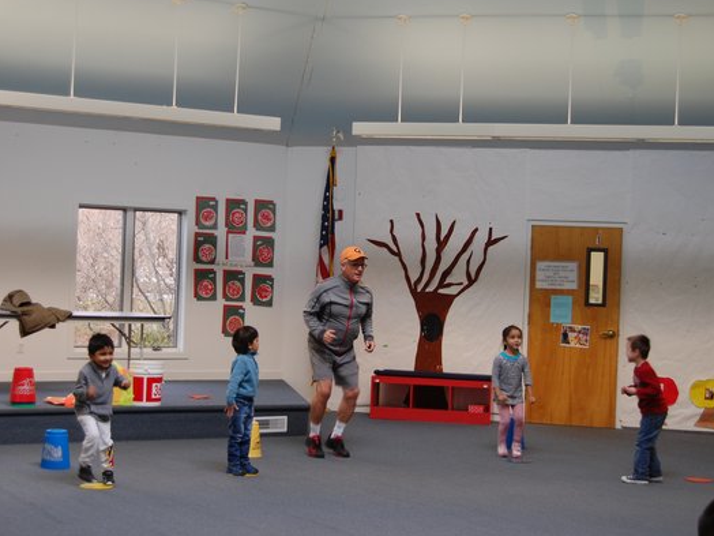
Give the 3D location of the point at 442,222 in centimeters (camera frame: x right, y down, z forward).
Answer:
(86, -45, 1109)

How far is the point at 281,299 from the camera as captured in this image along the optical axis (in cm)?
1139

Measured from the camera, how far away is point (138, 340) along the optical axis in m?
11.0

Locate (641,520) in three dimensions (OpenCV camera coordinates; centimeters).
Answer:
(169, 150, 657)

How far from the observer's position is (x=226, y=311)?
36.6 feet

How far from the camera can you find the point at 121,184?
35.2 feet

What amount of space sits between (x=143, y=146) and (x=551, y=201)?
13.4 feet

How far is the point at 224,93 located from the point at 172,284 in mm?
2059

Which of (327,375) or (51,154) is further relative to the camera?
(51,154)

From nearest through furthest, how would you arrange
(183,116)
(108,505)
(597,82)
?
(108,505) → (183,116) → (597,82)

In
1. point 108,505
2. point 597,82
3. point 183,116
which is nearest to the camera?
point 108,505

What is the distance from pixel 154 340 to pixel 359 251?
3403mm

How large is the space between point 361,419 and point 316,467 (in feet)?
8.84

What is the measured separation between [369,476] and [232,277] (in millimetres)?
4052

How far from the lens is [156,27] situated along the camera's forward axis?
30.1 ft

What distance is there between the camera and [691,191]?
1079 centimetres

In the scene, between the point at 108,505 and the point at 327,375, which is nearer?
the point at 108,505

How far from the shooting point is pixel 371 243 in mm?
11096

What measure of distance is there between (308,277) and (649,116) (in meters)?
3.74

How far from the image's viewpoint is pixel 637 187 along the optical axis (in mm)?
10818

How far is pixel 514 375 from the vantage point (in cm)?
862

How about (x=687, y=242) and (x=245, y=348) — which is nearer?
(x=245, y=348)

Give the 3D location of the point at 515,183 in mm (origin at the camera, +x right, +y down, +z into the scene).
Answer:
(1584, -843, 10974)
